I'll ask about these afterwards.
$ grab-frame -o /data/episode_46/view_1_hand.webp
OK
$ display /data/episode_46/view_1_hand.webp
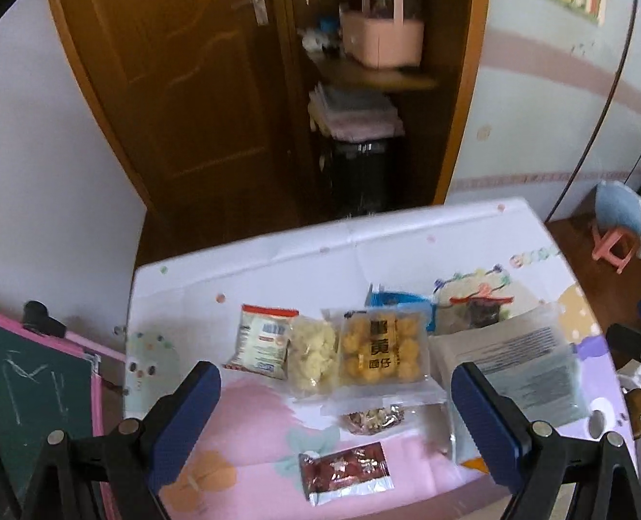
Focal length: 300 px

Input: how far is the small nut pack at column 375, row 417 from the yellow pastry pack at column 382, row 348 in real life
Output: approximately 0.068 metres
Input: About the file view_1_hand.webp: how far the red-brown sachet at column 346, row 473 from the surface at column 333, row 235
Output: approximately 0.296 metres
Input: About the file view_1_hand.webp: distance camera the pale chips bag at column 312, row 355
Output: approximately 0.270 metres
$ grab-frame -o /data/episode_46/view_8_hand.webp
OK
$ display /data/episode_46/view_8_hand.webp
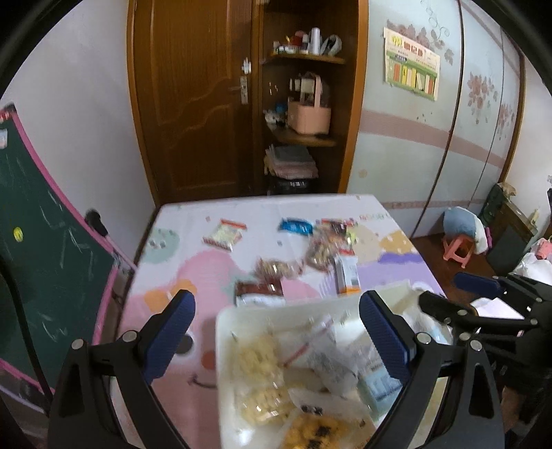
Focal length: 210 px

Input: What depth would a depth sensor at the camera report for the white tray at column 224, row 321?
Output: approximately 0.246 metres
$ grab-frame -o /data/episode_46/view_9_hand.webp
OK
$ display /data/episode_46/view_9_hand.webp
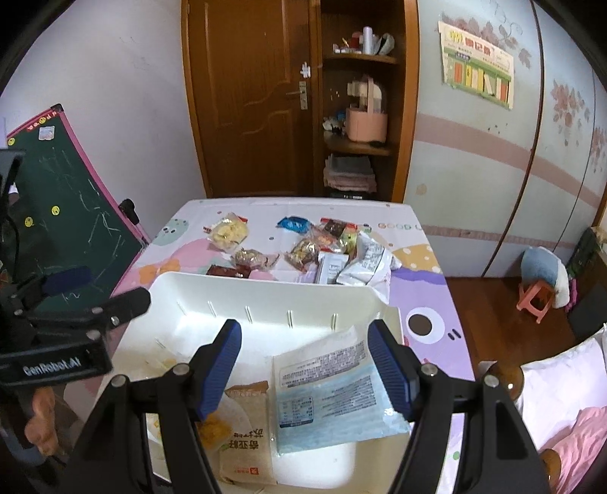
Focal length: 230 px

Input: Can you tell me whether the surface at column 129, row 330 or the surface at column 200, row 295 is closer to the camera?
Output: the surface at column 129, row 330
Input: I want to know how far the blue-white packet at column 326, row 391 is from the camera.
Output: approximately 0.203 metres
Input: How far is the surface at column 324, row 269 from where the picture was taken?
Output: approximately 0.376 metres
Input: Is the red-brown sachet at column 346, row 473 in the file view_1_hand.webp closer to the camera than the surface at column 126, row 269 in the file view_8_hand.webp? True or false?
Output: true
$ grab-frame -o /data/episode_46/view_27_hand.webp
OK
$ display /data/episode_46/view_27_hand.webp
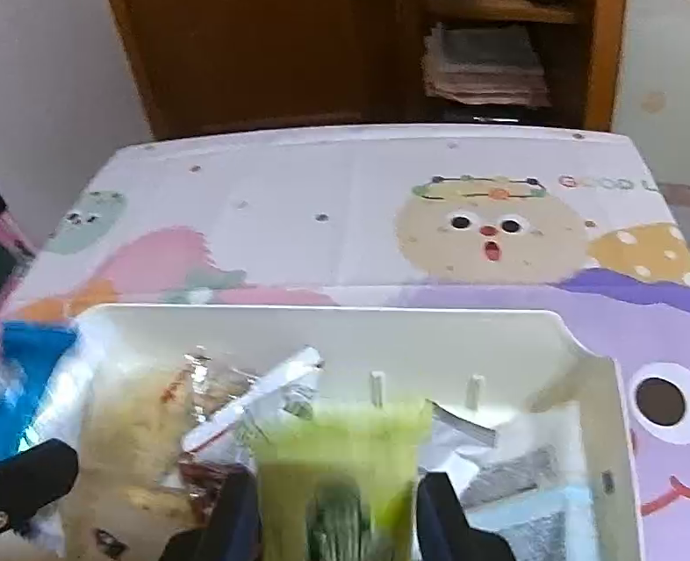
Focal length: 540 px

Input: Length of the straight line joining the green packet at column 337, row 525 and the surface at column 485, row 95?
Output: approximately 1.196 metres
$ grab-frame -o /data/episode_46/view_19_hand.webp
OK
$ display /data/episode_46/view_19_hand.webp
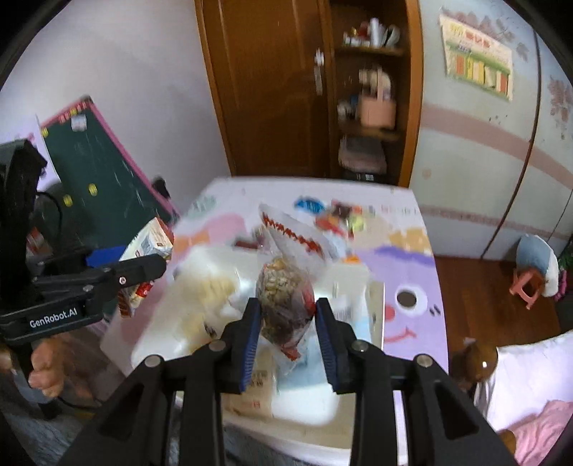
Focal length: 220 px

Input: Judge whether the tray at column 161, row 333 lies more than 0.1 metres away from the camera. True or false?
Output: true
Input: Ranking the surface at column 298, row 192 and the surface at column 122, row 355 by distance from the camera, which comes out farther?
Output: the surface at column 298, row 192
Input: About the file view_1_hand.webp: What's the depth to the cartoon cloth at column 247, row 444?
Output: approximately 0.261 metres
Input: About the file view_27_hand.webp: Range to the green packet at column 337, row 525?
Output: approximately 0.108 metres
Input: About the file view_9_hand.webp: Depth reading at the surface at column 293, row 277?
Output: approximately 0.397 metres
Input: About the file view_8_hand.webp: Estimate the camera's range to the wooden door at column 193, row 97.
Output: approximately 1.124 metres
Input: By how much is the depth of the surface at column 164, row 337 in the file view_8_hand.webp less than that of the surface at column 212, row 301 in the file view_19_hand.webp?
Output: 0.263 metres
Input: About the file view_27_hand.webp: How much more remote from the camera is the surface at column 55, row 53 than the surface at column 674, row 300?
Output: approximately 0.823 metres
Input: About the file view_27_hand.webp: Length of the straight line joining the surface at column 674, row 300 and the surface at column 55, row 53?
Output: approximately 1.462 metres
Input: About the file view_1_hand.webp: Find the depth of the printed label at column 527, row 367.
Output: approximately 0.214 metres
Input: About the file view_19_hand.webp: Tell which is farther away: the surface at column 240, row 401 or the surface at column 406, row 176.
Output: the surface at column 406, row 176
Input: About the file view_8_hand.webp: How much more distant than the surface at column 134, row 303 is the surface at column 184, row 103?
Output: approximately 0.811 metres
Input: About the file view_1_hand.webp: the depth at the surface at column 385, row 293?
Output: approximately 0.332 metres
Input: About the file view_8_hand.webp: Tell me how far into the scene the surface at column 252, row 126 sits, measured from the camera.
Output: approximately 1.341 metres
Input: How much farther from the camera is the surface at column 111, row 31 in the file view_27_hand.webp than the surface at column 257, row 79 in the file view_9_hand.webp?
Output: 0.333 metres
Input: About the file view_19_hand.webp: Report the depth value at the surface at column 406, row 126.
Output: approximately 0.714 metres
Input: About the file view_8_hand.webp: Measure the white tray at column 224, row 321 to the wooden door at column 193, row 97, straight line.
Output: approximately 1.429 metres
